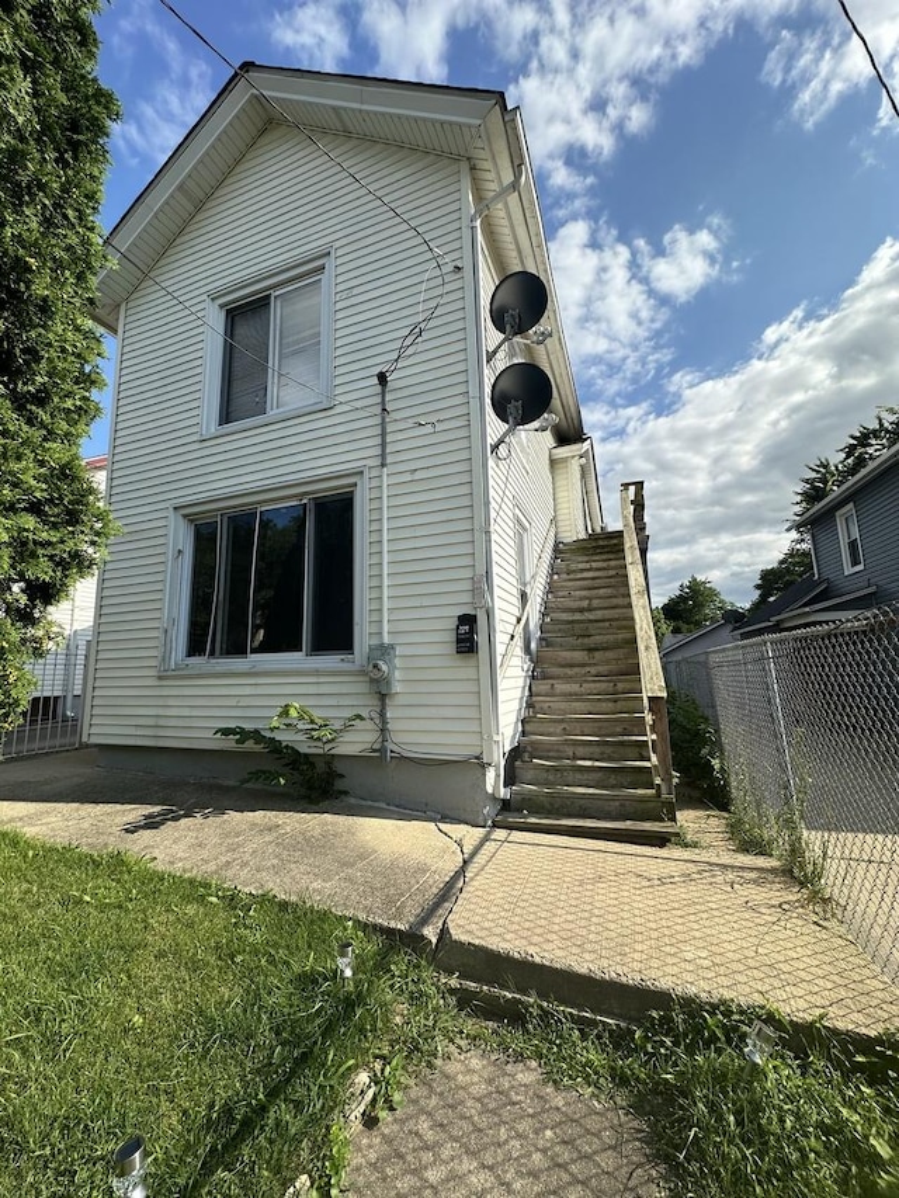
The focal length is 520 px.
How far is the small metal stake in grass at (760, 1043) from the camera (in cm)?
177.0
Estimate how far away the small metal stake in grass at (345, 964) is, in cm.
220.9
